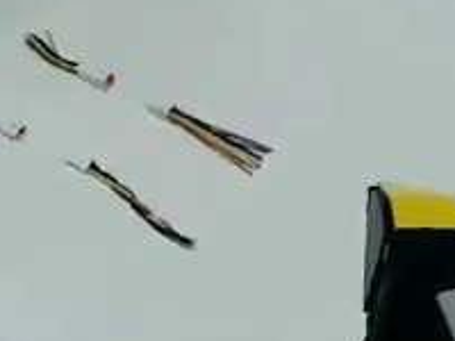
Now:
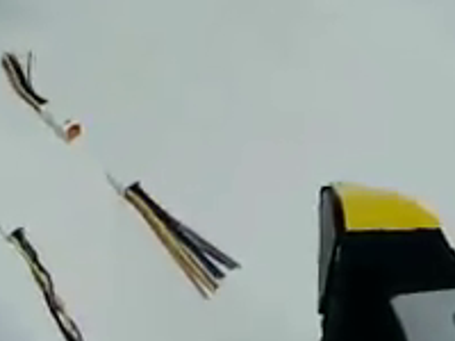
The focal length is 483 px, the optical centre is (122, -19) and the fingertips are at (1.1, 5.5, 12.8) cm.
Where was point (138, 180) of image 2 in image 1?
[175, 104]
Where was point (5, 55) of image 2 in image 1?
[28, 36]
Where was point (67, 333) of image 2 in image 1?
[157, 226]
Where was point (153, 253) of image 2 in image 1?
[203, 155]
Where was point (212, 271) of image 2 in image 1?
[254, 157]
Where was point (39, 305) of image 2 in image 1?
[127, 212]
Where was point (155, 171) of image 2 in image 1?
[184, 96]
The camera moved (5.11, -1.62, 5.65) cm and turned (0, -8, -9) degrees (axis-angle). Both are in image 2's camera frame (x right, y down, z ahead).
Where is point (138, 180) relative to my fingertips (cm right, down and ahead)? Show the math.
Same point in image 1: (175, 104)
Lens distortion: large, but it mostly cancels out here
Without the rotation = (175, 104) rotated by (0, 8, 9) degrees = (224, 119)
Shift in x = 224 − 138 = 86 px
Pixels from centre = 224 − 122 = 102 px
Depth = (focal length × move right − pixels from centre × move ahead) ÷ shift = (483 × 5.11 − 102 × 5.65) ÷ 86 = (2468.13 − 576.3) ÷ 86 = 1891.83 ÷ 86 = 22.0 cm
Right of the camera ≈ 0.8 cm
Down from the camera ≈ 9.7 cm
Offset = (right, down, depth) − fingertips = (0.8, 9.7, 22.0) − (1.1, 5.5, 12.8) = (-0.3, 4.2, 9.2) cm
Is that point where the fingertips would close? no
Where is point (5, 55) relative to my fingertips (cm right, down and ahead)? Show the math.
Same point in image 1: (28, 36)
Lens distortion: small
Without the rotation = (28, 36) rotated by (0, 8, 9) degrees = (89, 25)
Shift in x = 89 − 5 = 84 px
Pixels from centre = 89 − 122 = -33 px
Depth = (focal length × move right − pixels from centre × move ahead) ÷ shift = (483 × 5.11 − (-33) × 5.65) ÷ 84 = (2468.13 − (-186.45)) ÷ 84 = 2654.58 ÷ 84 = 31.6 cm
Right of the camera ≈ -7.9 cm
Down from the camera ≈ 5.0 cm
Offset = (right, down, depth) − fingertips = (-7.9, 5.0, 31.6) − (1.1, 5.5, 12.8) = (-9.0, -0.5, 18.8) cm
Is that point where the fingertips would close? no
